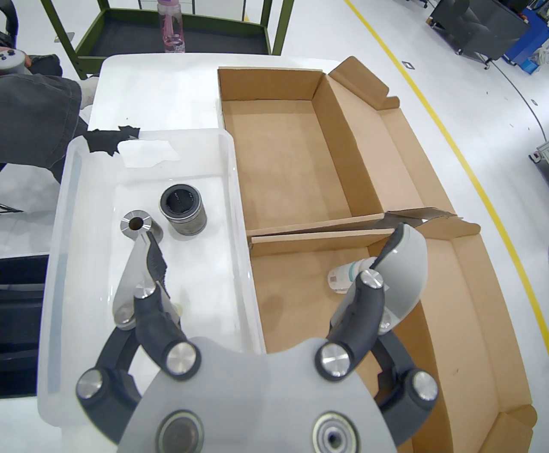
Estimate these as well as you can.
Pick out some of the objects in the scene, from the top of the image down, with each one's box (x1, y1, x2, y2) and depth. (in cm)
pink water bottle: [157, 0, 185, 53], 60.6 cm
green metal cart: [41, 0, 294, 80], 73.4 cm
open cardboard box: [218, 57, 453, 237], 41.0 cm
clear plastic bin: [37, 129, 265, 429], 30.0 cm
silver metal cylinder: [160, 184, 207, 236], 29.9 cm
silver metal cylinder: [120, 210, 163, 242], 26.8 cm
open cardboard box: [250, 217, 537, 453], 28.7 cm
white bottle: [327, 257, 377, 294], 27.6 cm

